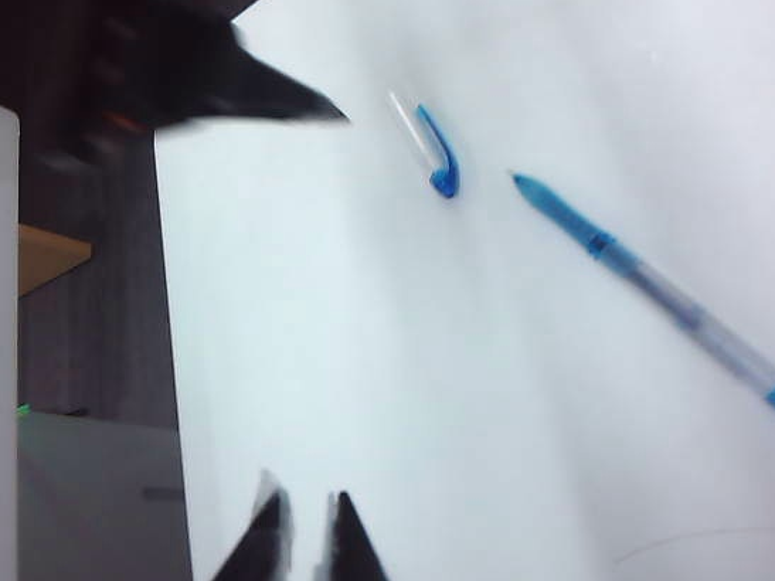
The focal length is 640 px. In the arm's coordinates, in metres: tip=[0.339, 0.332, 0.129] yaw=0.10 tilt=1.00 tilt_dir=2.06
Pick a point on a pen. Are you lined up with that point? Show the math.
Pen: at (724, 346)
Going straight down, the gripper lands at: (575, 500)
Gap right in the picture ~ 0.054 m
Gap up in the picture ~ 0.050 m
Picture right, in the arm's axes = (cos(yaw), sin(yaw)) = (cos(0.10), sin(0.10)) = (0.995, 0.100)
Picture up, in the arm's axes = (-sin(yaw), cos(yaw)) = (-0.100, 0.995)
Move = gap right * picture right + gap up * picture up = 0.054 * (0.995, 0.100) + 0.050 * (-0.100, 0.995) = (0.049, 0.055) m
New position = tip + move = (0.339, 0.332) + (0.049, 0.055) = (0.388, 0.387) m
Length of the move = sqrt(0.049**2 + 0.055**2) = 0.074 m
Lined up (within 0.02 m)? 0.074 >= 0.02, so no
